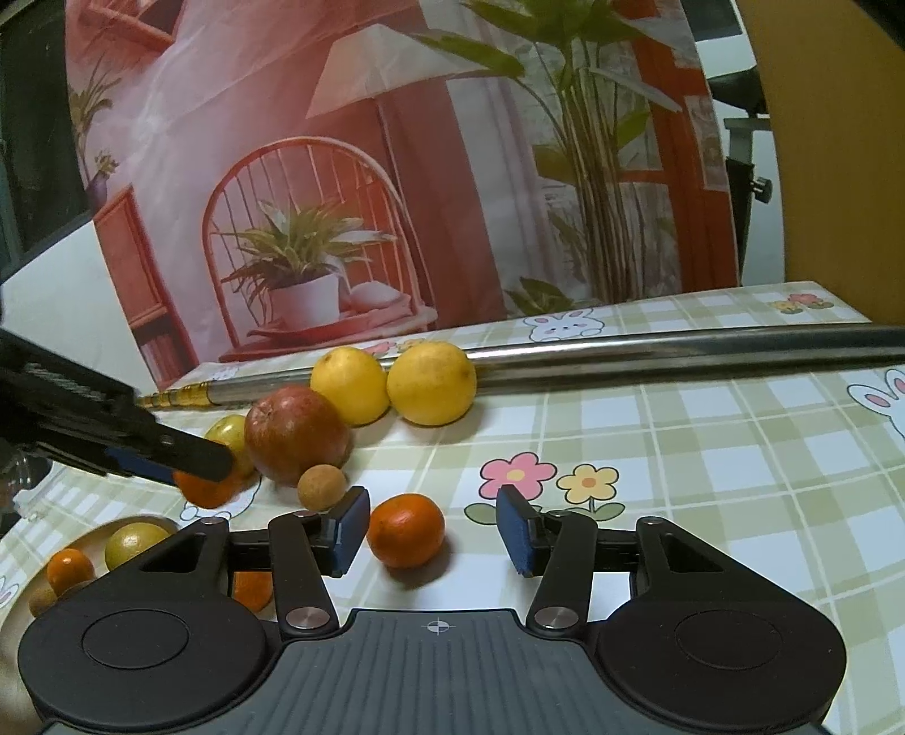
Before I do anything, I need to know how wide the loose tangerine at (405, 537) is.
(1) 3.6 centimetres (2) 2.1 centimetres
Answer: 1
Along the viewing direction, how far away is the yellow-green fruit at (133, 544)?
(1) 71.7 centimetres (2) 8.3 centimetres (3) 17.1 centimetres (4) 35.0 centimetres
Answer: 3
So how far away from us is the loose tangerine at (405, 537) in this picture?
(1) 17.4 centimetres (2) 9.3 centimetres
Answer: 1
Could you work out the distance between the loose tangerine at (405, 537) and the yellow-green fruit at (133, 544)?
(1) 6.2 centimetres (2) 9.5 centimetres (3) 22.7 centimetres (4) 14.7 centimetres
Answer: 4
